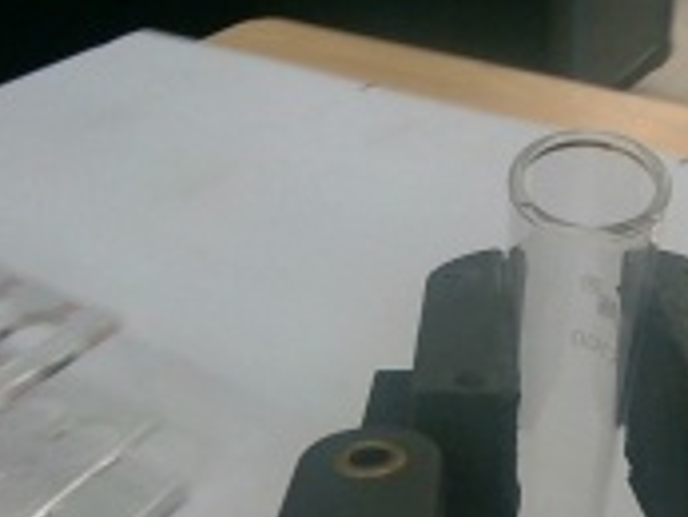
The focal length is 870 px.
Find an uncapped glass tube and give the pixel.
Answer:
(582, 351)

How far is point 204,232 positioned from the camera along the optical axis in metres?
0.411

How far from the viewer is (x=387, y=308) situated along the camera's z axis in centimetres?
34.5

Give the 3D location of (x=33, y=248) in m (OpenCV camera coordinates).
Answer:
(-0.134, -0.003, 0.418)

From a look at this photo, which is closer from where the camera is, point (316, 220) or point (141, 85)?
point (316, 220)

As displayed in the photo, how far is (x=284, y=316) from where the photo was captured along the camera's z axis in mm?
349

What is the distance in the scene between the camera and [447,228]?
38.8 cm

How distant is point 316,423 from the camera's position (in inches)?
11.68

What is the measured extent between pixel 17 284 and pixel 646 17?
6.155 ft

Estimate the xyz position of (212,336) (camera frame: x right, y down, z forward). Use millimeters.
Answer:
(-48, 30, 346)

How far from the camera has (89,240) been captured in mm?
416

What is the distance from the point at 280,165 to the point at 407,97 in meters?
0.096

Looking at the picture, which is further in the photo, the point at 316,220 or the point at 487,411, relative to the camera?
the point at 316,220

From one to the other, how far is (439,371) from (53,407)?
8.57 inches

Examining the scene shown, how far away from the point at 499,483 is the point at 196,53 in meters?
0.551

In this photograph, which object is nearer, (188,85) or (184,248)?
(184,248)

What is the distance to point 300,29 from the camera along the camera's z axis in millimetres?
675

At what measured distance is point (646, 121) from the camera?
19.44 inches
